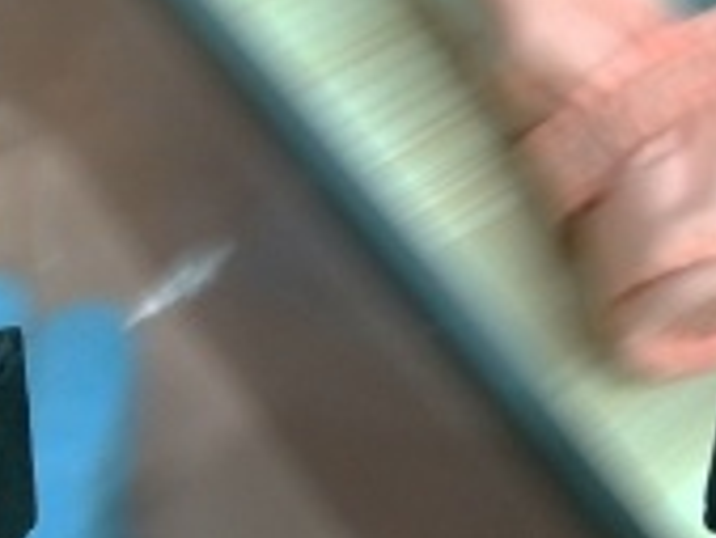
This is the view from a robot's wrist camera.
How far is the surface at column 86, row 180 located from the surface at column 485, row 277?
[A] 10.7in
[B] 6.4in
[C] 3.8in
C

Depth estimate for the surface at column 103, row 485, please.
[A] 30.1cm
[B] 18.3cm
B

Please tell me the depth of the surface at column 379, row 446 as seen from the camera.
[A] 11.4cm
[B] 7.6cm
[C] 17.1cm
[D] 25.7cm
C

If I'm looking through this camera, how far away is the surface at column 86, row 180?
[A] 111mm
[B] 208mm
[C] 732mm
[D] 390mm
B

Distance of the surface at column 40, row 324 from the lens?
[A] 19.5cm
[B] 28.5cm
A

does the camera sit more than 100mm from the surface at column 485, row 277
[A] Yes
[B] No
A

